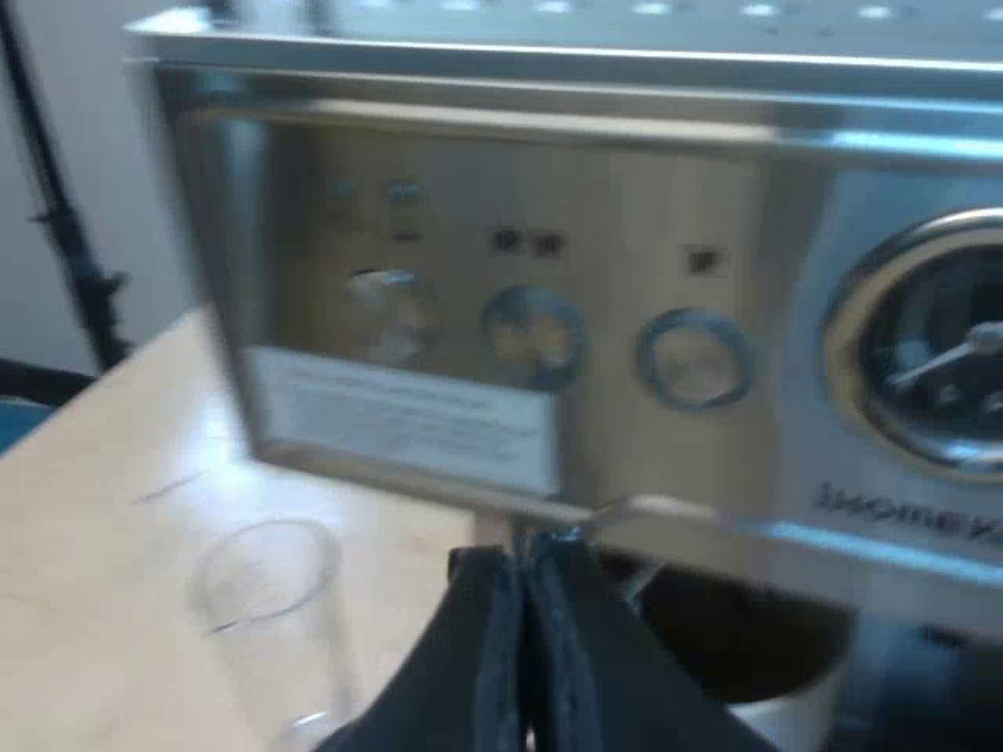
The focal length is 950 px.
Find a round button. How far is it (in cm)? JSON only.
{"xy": [695, 356], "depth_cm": 16.3}
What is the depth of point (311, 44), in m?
0.161
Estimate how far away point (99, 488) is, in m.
0.589
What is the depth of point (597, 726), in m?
0.074
